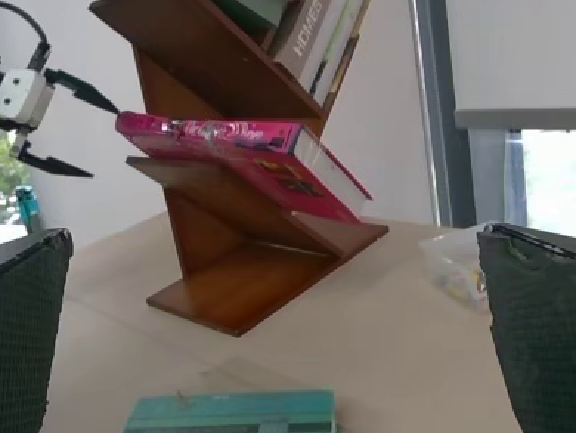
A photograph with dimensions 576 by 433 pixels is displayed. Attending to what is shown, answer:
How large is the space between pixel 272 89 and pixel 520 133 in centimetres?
49.2

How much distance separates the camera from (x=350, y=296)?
642 millimetres

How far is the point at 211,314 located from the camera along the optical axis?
0.631m

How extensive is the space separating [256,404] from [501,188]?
0.690 meters

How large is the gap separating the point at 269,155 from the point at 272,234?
0.250m

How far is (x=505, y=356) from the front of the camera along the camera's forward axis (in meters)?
0.098

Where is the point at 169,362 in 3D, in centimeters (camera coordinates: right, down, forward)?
(-11.6, 14.3, 57.0)

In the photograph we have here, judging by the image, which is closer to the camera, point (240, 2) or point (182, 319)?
point (240, 2)

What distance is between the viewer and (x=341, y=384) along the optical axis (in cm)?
50.2

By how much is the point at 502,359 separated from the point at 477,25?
85.0cm

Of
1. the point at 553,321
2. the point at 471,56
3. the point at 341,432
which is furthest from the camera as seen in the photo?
the point at 471,56

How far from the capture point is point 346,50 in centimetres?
67.6

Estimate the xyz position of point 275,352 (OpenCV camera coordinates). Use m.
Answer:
(-0.012, 0.128, 0.560)

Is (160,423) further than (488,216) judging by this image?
No

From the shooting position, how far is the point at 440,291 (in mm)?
623

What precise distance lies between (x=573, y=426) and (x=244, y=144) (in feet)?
1.410

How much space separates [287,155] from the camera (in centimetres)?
48.1

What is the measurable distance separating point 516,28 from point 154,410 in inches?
27.36

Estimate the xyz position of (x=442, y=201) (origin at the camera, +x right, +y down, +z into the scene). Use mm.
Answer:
(247, -24, 974)

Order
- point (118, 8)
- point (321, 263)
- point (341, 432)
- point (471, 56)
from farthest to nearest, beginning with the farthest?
1. point (471, 56)
2. point (321, 263)
3. point (118, 8)
4. point (341, 432)

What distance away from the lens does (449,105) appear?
0.929m

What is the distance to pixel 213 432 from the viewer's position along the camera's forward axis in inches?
17.16

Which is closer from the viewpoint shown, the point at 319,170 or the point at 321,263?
the point at 319,170
